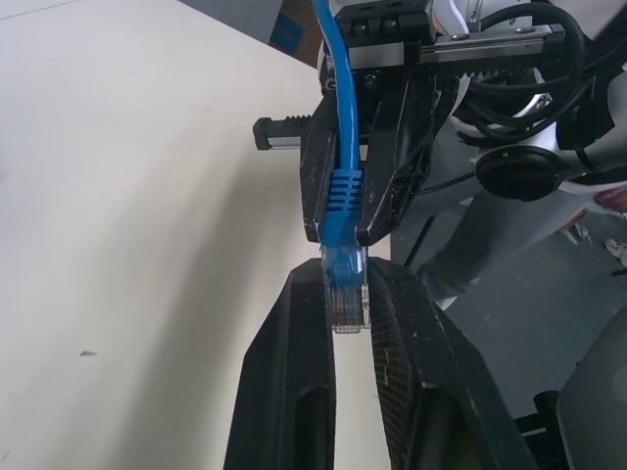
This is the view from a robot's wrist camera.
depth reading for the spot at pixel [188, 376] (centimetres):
20
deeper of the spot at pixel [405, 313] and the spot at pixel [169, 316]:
spot at pixel [169, 316]
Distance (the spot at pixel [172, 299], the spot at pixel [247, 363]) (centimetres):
18
